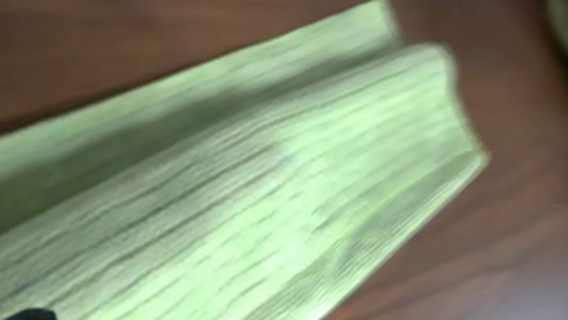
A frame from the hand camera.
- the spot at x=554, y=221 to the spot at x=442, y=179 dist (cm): 15
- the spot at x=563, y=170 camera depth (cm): 48
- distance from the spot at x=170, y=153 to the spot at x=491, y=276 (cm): 25
